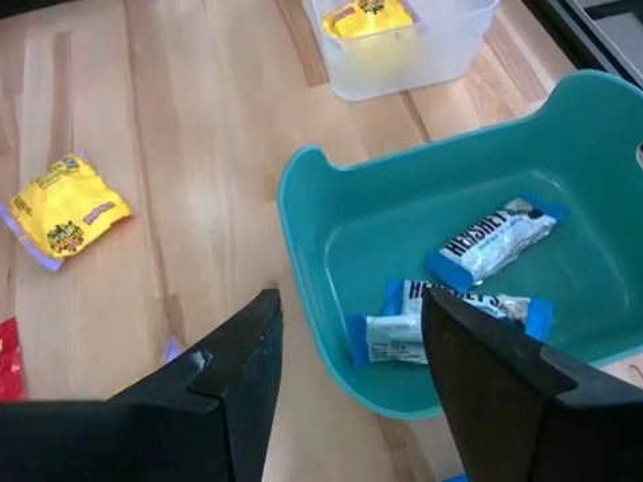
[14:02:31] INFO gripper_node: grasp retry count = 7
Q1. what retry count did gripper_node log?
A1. It logged a grasp retry count of 7.

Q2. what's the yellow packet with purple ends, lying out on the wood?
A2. It's a small bag of Sour Patch Kids candy.

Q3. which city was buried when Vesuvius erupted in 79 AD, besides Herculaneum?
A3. Pompeii

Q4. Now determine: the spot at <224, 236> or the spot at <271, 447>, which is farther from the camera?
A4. the spot at <224, 236>

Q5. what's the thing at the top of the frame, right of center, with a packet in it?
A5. It's a clear plastic container.

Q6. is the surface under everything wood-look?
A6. yes, light wood grain

